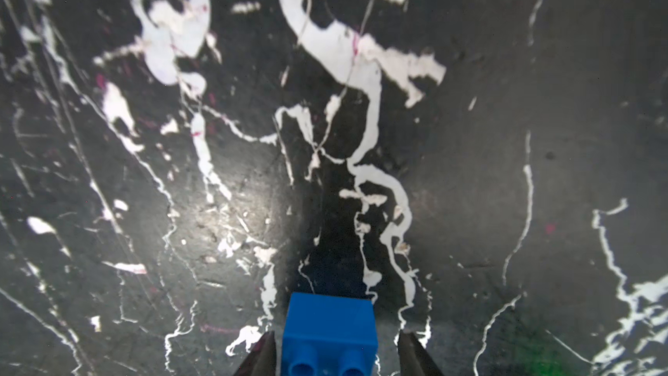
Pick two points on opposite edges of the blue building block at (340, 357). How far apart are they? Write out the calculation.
Physical size ≈ 3.0 cm
Edge pixels: (282, 352), (373, 361)
Size in pixels = √((373 − 282)² + (361 − 352)²) = 91 px
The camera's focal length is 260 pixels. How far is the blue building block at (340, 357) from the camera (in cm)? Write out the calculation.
Depth = focal length × physical size ÷ size in pixels = 260 × 3.0 ÷ 91 = 8.6 cm
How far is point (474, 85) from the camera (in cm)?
7.4
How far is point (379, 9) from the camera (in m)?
0.067
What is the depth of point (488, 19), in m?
0.068
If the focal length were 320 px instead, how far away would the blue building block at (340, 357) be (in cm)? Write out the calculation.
Depth = focal length × physical size ÷ size in pixels = 320 × 3.0 ÷ 91 = 10.5 cm
